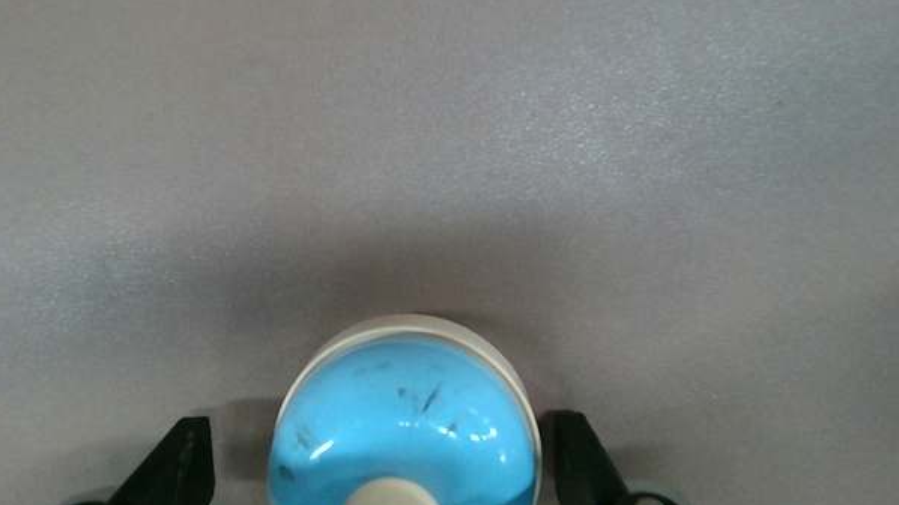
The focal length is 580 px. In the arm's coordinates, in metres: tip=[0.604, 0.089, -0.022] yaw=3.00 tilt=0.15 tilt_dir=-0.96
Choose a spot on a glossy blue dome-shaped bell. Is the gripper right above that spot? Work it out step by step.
Glossy blue dome-shaped bell: at (405, 451)
Spot straight below the gripper: (383, 426)
Offset right in the picture ~ 0.013 m
Offset up in the picture ~ 0.015 m, ignoring height (the point only appears below the landing spot because of the viewpoint)
Picture right, in the arm's axes = (cos(yaw), sin(yaw)) = (cos(3.00), sin(3.00)) = (-0.990, 0.141)
Picture up, in the arm's axes = (-sin(yaw), cos(yaw)) = (-0.141, -0.990)
Move = offset right * picture right + offset up * picture up = 0.013 * (-0.990, 0.141) + 0.015 * (-0.141, -0.990) = (-0.015, -0.013) m
Target = tip + move = (0.604, 0.089) + (-0.015, -0.013) = (0.589, 0.076) m
Length of the move = sqrt((-0.015)**2 + (-0.013)**2) = 0.01985 m
Lined up (within 0.02 m)? 0.01985 < 0.02, so yes
